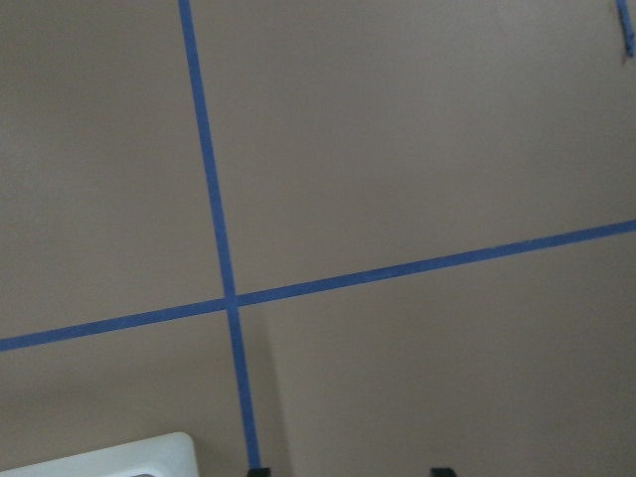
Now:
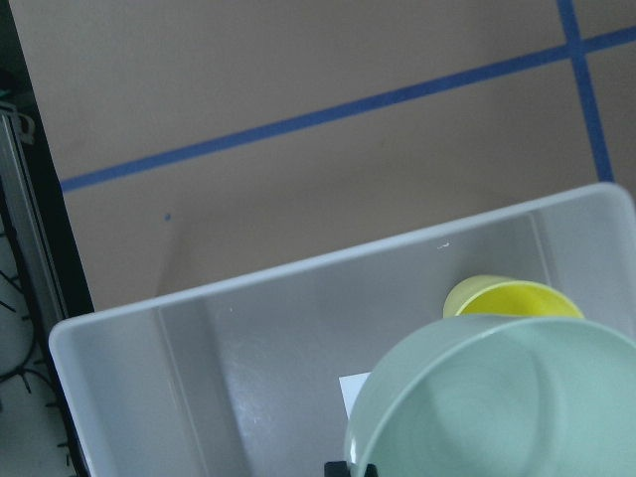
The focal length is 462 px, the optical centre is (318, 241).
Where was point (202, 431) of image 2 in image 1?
out of view
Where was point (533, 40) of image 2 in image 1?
[194, 293]
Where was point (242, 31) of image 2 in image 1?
out of view
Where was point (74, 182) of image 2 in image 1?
out of view
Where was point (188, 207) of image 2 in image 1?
out of view
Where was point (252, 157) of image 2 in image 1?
out of view
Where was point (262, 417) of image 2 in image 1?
out of view
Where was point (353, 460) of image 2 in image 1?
out of view
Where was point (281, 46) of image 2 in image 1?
out of view
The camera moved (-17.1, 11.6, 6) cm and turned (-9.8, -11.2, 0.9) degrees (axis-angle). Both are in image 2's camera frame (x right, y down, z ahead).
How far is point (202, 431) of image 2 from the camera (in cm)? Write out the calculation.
Same point in image 1: out of view, so can't triangulate
Depth: about 36.8 cm
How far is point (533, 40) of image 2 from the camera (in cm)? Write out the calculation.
Same point in image 1: (194, 293)
Lens distortion: small
Corrected for the turn = (194, 293) rotated by (9.8, 11.2, -0.9) degrees = (288, 214)
Parallax in x = 288 - 533 = -245 px
Pixels from centre = 288 - 318 = -30 px
Depth = (focal length * move right - pixels from centre * move ahead) / parallax = (462 * (-17.1) - (-30) * 6) / (-245) = (-7900.2 - (-180)) / (-245) = -7720.2 / (-245) = 31.5 cm
